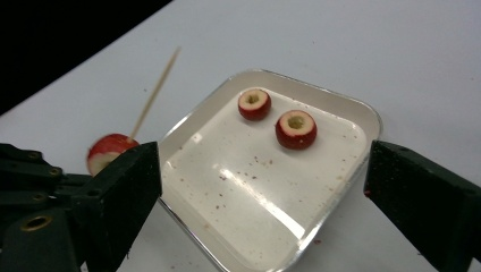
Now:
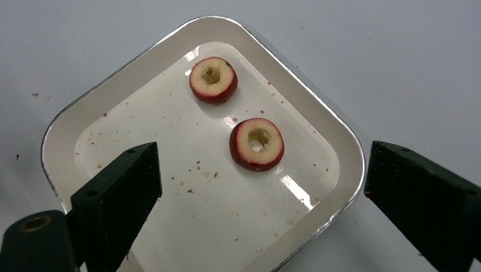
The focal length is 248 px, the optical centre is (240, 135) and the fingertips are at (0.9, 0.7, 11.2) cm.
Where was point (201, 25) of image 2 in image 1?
[239, 78]
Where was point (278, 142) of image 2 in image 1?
[310, 120]
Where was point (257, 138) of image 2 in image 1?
[295, 126]
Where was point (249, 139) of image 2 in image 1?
[289, 125]
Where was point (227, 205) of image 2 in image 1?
[285, 179]
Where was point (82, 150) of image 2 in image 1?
[167, 173]
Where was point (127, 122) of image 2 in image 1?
[197, 148]
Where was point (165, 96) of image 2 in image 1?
[221, 126]
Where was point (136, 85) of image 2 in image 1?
[200, 124]
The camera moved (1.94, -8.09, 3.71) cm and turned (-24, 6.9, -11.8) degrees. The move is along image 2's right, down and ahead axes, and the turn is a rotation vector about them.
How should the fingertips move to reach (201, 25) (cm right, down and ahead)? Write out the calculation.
Same point in image 1: (239, 78)
Lens distortion: small
With the camera's turn undone = (239, 78) rotated by (24, -6.9, 11.8) degrees = (232, -54)
Disparity in y = -54 − 25 = -79 px
Pixels from centre = -54 − 135 = -189 px
Depth = (focal length × move down − pixels from centre × move ahead) ÷ disparity = (248 × (-8.09) − (-189) × 3.71) ÷ (-79) = (-2006.32 − (-701.19)) ÷ (-79) = -1305.13 ÷ (-79) = 16.5 cm
Right of the camera = (x − centre x) × depth ÷ focal length = (201 − 240) × 16.5 ÷ 248 = -2.6 cm
Down from the camera = (y − centre y) × depth ÷ focal length = (25 − 135) × 16.5 ÷ 248 = -7.3 cm
From the fingertips = (right, down, depth) − fingertips = (-2.6, -7.3, 16.5) − (0.9, 0.7, 11.2) = (-3.5, -8.0, 5.3) cm
Would the fingertips close on that exact spot? no
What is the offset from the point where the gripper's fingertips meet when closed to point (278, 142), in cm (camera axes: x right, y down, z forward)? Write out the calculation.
Same point in image 1: (310, 120)
Lens distortion: small
With the camera's turn undone = (310, 120) rotated by (24, -6.9, 11.8) degrees = (297, 23)
Disparity in y = 23 − 142 = -119 px
Pixels from centre = 23 − 135 = -112 px
Depth = (focal length × move down − pixels from centre × move ahead) ÷ disparity = (248 × (-8.09) − (-112) × 3.71) ÷ (-119) = (-2006.32 − (-415.52)) ÷ (-119) = -1590.8 ÷ (-119) = 13.4 cm
Right of the camera = (x − centre x) × depth ÷ focal length = (278 − 240) × 13.4 ÷ 248 = 2.1 cm
Down from the camera = (y − centre y) × depth ÷ focal length = (142 − 135) × 13.4 ÷ 248 = 0.4 cm
From the fingertips = (right, down, depth) − fingertips = (2.1, 0.4, 13.4) − (0.9, 0.7, 11.2) = (1.2, -0.3, 2.2) cm
Would the fingertips close on that exact spot? no
